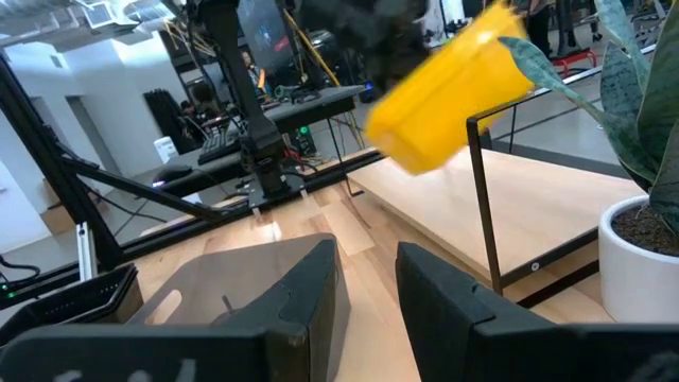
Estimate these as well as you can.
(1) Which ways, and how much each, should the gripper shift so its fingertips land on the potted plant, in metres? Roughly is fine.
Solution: Right by 0.17 m, up by 0.03 m and forward by 0.11 m
